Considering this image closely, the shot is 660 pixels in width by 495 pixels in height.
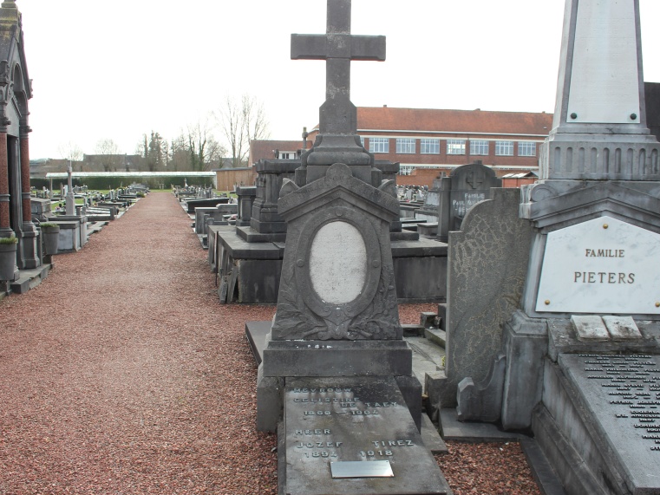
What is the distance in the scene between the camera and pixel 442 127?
203ft

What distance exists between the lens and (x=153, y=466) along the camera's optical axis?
413 centimetres

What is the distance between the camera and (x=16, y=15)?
11.7m

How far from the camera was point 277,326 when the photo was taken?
465 centimetres

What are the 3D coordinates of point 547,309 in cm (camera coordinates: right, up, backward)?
(151, -43, -456)

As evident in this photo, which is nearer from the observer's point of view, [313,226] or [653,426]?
[653,426]

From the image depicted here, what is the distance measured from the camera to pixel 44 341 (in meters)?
7.45

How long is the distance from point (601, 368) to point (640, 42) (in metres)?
2.31

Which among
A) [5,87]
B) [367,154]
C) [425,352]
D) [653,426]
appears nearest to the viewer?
[653,426]

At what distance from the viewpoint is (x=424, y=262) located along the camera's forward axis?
1010 cm

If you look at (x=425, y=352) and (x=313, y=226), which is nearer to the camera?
(x=313, y=226)

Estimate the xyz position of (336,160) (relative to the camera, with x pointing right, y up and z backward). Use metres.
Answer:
(0.08, 1.11, -8.44)

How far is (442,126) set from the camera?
2436 inches

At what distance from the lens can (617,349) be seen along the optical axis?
4.27 meters

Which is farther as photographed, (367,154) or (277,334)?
(367,154)

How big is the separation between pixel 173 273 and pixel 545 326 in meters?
9.82

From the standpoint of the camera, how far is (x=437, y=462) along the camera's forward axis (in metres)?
4.20

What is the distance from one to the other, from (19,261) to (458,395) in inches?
395

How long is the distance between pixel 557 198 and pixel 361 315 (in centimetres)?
157

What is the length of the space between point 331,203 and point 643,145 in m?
2.19

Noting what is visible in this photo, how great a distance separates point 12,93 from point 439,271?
7.99 metres

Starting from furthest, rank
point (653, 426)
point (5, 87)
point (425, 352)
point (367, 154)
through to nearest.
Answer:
1. point (5, 87)
2. point (367, 154)
3. point (425, 352)
4. point (653, 426)

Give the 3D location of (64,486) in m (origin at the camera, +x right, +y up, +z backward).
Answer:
(-1.57, -1.42, -3.84)
